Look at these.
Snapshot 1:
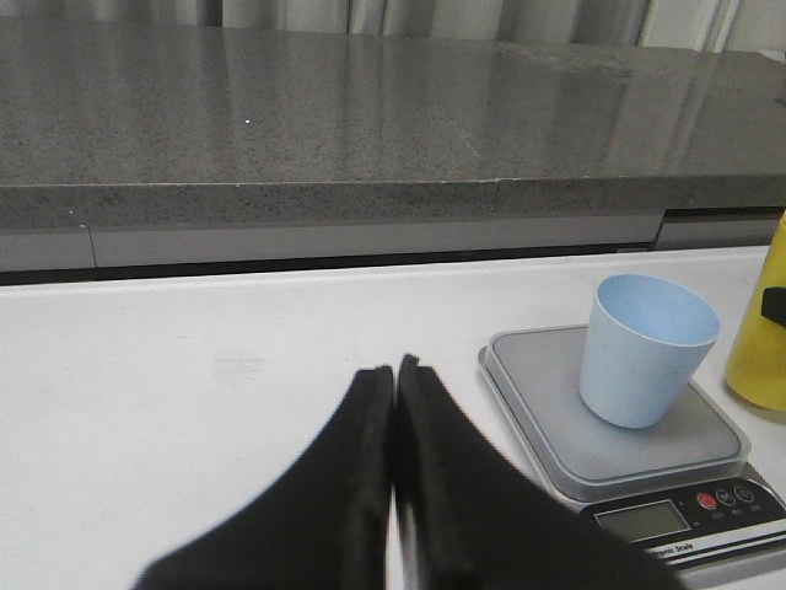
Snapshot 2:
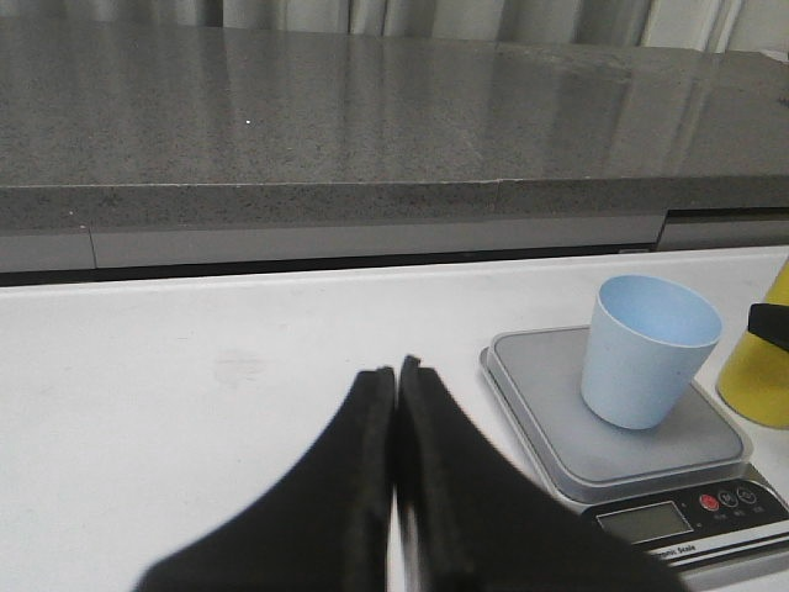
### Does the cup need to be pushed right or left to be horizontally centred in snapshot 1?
left

